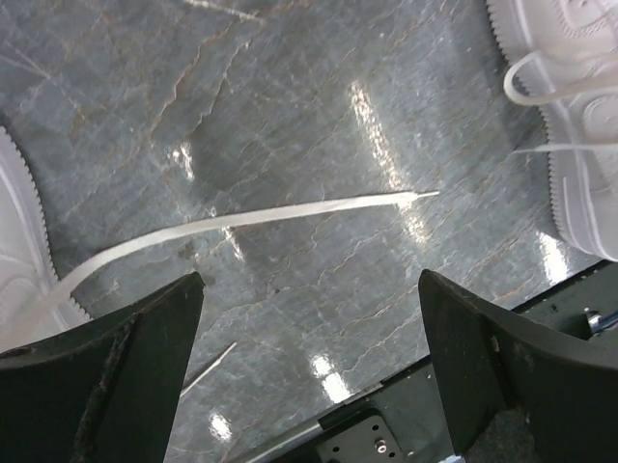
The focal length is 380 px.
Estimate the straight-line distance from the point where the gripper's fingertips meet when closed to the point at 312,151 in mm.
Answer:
132

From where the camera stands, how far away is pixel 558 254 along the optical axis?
32.5 cm

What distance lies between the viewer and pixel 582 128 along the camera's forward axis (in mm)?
236

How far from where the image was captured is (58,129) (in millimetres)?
226

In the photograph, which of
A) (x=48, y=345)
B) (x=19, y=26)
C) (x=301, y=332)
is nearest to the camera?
(x=48, y=345)

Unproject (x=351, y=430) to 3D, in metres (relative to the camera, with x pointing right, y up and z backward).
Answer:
(0.033, -0.175, -0.333)

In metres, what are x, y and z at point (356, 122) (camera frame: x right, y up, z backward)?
(0.028, 0.075, -0.258)

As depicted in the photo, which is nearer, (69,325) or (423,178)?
(69,325)

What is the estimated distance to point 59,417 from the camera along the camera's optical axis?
6.6 cm

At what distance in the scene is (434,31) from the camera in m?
0.248

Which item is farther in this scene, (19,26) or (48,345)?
(19,26)

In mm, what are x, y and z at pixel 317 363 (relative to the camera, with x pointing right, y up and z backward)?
(2, -108, -314)

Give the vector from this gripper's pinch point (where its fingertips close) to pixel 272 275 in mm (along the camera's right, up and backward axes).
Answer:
(-30, -13, -132)

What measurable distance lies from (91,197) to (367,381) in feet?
0.851

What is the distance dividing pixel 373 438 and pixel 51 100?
14.01 inches

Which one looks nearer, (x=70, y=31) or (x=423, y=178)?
(x=70, y=31)

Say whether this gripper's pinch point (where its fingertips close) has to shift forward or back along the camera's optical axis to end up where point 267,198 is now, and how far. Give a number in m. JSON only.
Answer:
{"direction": "forward", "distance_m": 0.114}

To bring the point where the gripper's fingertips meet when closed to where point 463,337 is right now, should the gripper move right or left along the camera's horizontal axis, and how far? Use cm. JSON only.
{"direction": "right", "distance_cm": 4.3}

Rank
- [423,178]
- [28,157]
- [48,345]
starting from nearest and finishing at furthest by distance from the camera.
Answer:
[48,345], [28,157], [423,178]

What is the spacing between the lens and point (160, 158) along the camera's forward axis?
0.242 meters

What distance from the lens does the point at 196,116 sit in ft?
0.781

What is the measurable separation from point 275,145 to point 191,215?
2.92 inches

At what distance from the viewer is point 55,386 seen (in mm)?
64

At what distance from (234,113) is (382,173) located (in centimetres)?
11.0

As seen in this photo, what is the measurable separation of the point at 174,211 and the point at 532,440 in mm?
234

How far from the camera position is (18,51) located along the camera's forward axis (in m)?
0.211

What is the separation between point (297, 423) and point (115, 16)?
0.329 meters
